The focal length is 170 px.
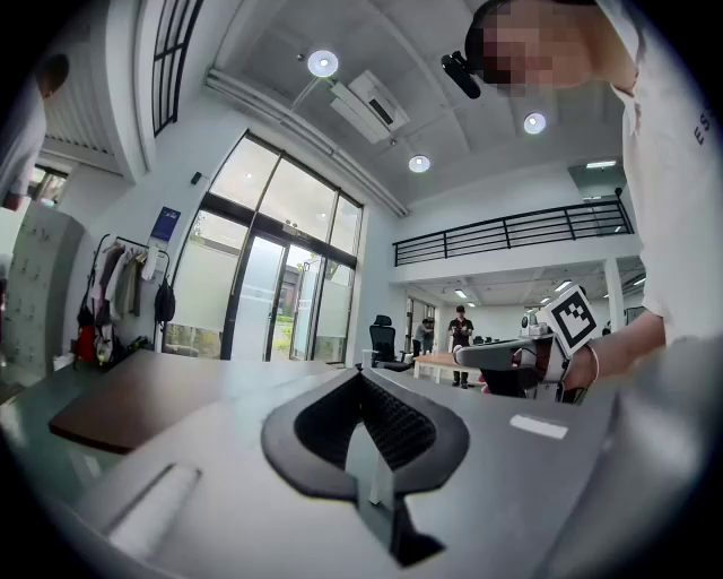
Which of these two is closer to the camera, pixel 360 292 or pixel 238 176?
pixel 238 176

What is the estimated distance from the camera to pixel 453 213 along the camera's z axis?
13.142 feet

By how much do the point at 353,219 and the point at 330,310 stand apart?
247.7cm

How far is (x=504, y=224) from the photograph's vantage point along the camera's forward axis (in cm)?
306.4

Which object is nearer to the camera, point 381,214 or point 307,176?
point 307,176

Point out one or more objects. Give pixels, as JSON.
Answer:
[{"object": "tabletop", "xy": [125, 402]}]

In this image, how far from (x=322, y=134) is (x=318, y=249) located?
2445 millimetres

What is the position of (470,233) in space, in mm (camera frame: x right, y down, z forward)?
(2650, -1267, 3604)

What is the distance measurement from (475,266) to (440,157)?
10.130ft

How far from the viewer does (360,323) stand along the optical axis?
385.7 centimetres

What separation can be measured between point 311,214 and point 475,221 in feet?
12.653

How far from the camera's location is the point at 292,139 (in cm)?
270.9

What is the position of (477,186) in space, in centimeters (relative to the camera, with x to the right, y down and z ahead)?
(310.8, -266.6, 363.5)

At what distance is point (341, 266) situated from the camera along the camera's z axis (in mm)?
3970

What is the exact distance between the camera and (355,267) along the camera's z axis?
4.201 meters

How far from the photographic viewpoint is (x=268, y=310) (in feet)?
8.805

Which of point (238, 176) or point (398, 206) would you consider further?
point (398, 206)

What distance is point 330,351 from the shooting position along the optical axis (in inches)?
141.32
